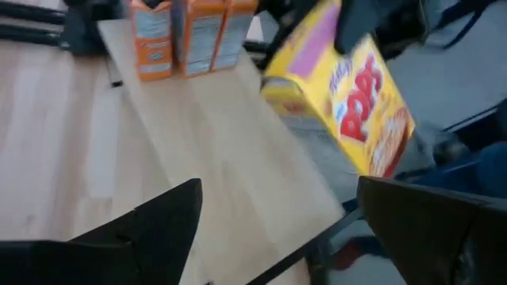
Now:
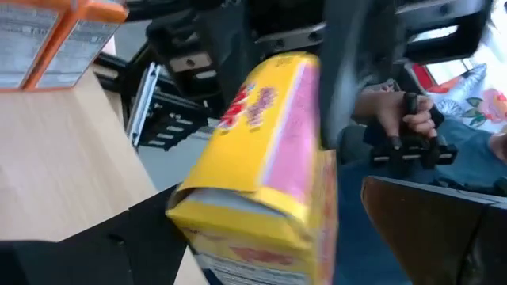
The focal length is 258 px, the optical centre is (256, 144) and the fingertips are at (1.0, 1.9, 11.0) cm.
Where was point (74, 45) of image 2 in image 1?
[230, 34]
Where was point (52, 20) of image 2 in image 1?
[217, 21]
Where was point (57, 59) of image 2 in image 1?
[222, 46]
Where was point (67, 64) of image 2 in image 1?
[228, 48]
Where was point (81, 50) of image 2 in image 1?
[234, 36]
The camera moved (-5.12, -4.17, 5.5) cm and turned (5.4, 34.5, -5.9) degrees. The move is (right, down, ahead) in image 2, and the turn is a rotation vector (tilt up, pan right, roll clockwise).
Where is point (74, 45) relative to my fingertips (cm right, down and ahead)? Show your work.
In image 1: (230, 34)
Lens distortion: small
Corrected for the turn = (230, 34) rotated by (-5.4, -34.5, 5.9) degrees = (59, 25)
Disparity in y = 25 - 45 = -20 px
Pixels from centre = 25 - 144 = -119 px
Depth = (focal length * move down - pixels from centre * move ahead) / disparity = (258 * (-4.17) - (-119) * 5.5) / (-20) = (-1075.86 - (-654.5)) / (-20) = -421.36 / (-20) = 21.1 cm
Right of the camera: about -15.2 cm
Down from the camera: about -8.2 cm
From the fingertips = (right, down, depth) - fingertips = (-15.2, -8.2, 21.1) - (1.0, 1.9, 11.0) = (-16.2, -10.1, 10.1) cm
Is that point where the fingertips would close? no
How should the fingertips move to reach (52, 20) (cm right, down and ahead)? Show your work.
In image 1: (217, 21)
Lens distortion: small
Corrected for the turn = (217, 21) rotated by (-5.4, -34.5, 5.9) degrees = (41, 3)
Disparity in y = 3 - 20 = -17 px
Pixels from centre = 3 - 144 = -141 px
Depth = (focal length * move down - pixels from centre * move ahead) / disparity = (258 * (-4.17) - (-141) * 5.5) / (-17) = (-1075.86 - (-775.5)) / (-17) = -300.36 / (-17) = 17.7 cm
Right of the camera: about -14.1 cm
Down from the camera: about -8.7 cm
From the fingertips = (right, down, depth) - fingertips = (-14.1, -8.7, 17.7) - (1.0, 1.9, 11.0) = (-15.1, -10.6, 6.7) cm
Is that point where the fingertips would close? no
